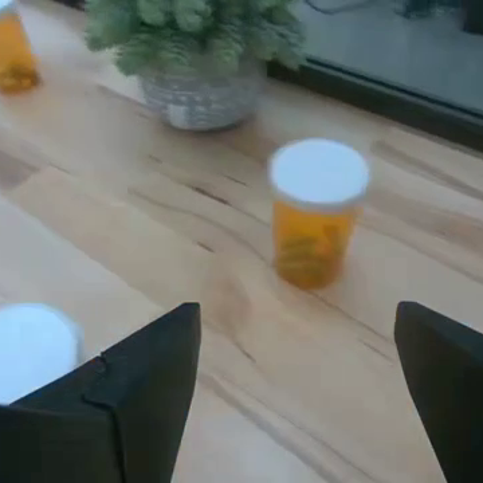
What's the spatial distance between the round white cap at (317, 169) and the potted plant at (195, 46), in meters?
Straight line: 0.116 m.
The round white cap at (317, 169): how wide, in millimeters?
Roughly 43 mm.
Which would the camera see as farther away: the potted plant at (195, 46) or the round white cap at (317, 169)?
Looks like the potted plant.
